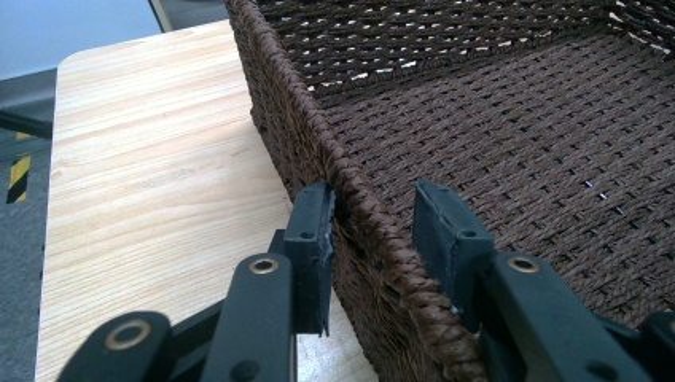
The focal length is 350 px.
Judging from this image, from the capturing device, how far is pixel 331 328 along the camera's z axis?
0.187m

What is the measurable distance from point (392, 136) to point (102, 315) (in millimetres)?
214

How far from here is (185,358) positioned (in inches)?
2.46

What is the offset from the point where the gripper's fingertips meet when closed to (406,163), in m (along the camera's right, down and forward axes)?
(0.038, -0.027, 0.124)

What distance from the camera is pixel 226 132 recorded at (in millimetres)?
279

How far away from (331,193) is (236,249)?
13.3cm

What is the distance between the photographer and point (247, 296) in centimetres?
6.2

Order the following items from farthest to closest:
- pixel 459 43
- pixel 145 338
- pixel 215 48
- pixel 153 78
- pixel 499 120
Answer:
1. pixel 215 48
2. pixel 153 78
3. pixel 459 43
4. pixel 499 120
5. pixel 145 338

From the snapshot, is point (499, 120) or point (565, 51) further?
point (565, 51)

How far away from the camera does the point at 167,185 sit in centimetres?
24.8

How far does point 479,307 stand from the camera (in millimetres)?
77

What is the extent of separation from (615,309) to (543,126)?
0.139 meters

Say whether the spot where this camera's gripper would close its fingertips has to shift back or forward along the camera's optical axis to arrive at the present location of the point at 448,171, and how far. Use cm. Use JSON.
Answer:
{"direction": "forward", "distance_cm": 11.9}

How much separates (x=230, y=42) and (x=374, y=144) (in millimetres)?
218

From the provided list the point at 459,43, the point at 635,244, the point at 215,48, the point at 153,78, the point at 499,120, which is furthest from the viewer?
the point at 215,48

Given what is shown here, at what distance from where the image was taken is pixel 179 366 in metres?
0.061

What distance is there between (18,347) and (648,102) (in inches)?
45.77

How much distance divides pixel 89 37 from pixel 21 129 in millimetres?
399

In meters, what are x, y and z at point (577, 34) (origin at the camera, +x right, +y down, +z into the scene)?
(0.232, -0.152, 0.332)

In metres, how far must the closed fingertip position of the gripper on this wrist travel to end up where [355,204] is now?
0.022

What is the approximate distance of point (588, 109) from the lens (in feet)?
0.888

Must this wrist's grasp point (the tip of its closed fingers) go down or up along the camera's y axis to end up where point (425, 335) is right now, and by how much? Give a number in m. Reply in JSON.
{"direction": "down", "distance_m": 0.022}

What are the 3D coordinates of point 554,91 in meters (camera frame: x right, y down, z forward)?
(0.180, -0.083, 0.284)

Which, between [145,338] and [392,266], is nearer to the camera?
[145,338]

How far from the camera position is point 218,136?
0.277 m

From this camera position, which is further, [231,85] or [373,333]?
[231,85]

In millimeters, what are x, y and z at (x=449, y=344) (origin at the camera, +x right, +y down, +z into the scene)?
(22, 30, 66)
